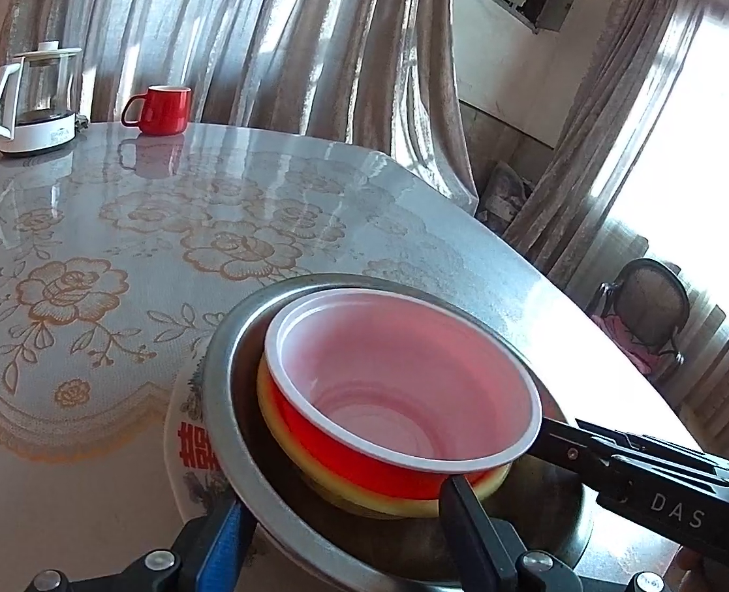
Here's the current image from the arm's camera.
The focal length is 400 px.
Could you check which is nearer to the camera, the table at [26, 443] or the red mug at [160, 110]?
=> That's the table.
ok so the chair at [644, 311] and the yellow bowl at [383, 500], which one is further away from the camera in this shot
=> It's the chair.
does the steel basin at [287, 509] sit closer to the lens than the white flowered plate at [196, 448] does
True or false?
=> true
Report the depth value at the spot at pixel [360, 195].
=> Roughly 59.6 centimeters from the viewpoint.
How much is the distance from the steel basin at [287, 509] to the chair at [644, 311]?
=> Straight line: 226.8 centimeters.
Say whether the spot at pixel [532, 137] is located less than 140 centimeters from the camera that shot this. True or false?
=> false
